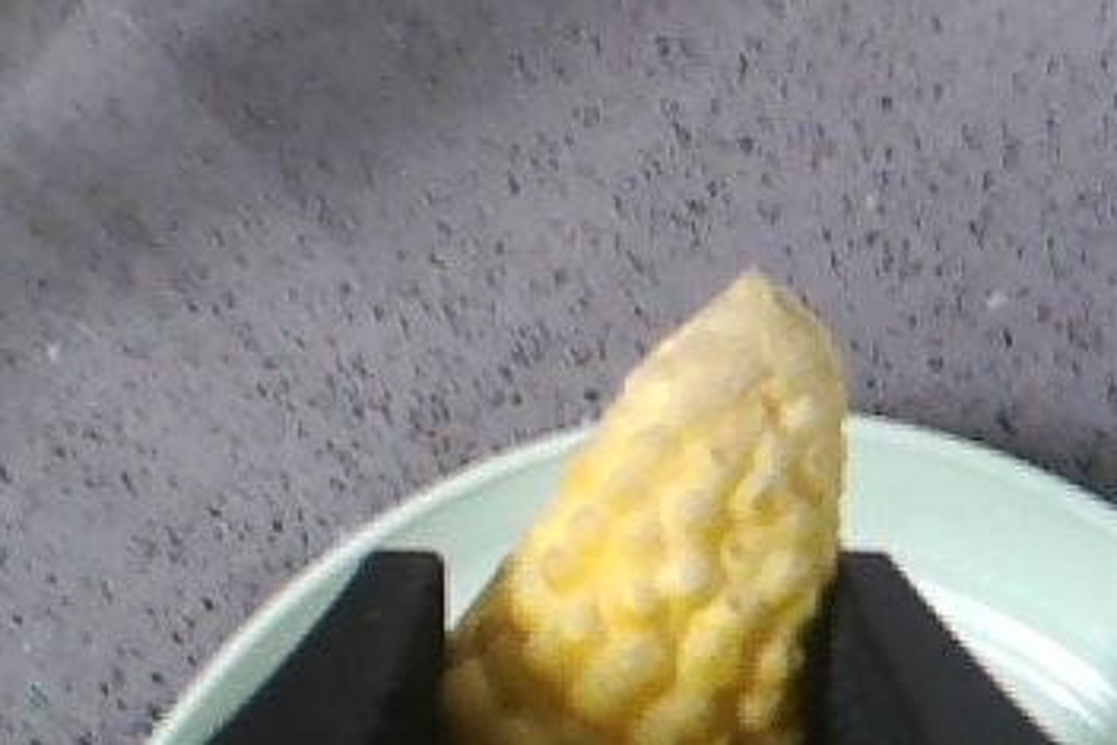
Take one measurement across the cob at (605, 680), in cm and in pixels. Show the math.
Physical size ≈ 2.3 cm
Edges: (446, 675), (798, 687)
Size in pixels = sqrt((798 - 446)^2 + (687 - 675)^2) = 352 px
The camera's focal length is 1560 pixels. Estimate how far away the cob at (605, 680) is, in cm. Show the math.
Distance from the camera = focal length * physical size / size in pixels = 1560 * 2.3 / 352 = 10.2 cm
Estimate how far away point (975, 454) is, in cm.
23.0
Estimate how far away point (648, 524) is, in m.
0.106
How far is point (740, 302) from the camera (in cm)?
12.0
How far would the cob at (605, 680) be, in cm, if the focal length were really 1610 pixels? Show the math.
Distance from the camera = focal length * physical size / size in pixels = 1610 * 2.3 / 352 = 10.5 cm
